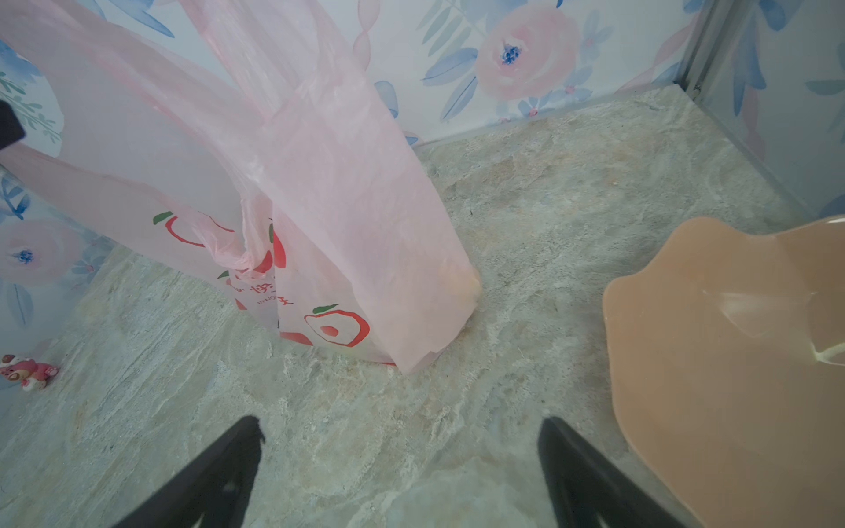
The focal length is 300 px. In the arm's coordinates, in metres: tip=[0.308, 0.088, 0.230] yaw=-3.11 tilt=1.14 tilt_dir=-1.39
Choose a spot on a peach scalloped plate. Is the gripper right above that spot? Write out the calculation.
Peach scalloped plate: at (731, 366)
Where the gripper would land: (472, 477)
Gap right in the picture ≈ 0.225 m
Gap up in the picture ≈ 0.068 m
Picture right, in the arm's axes = (cos(yaw), sin(yaw)) = (cos(-3.11), sin(-3.11)) = (-1.000, -0.032)
Picture up, in the arm's axes = (-sin(yaw), cos(yaw)) = (0.032, -1.000)
Move = gap right × picture right + gap up × picture up = 0.225 × (-1.000, -0.032) + 0.068 × (0.032, -1.000) = (-0.223, -0.075) m
Goal = tip + move = (0.308, 0.088) + (-0.223, -0.075) = (0.085, 0.013) m
Distance to move = √((-0.223)² + (-0.075)²) = 0.235 m
Lined up (within 0.02 m)? 0.235 ≥ 0.02, so no
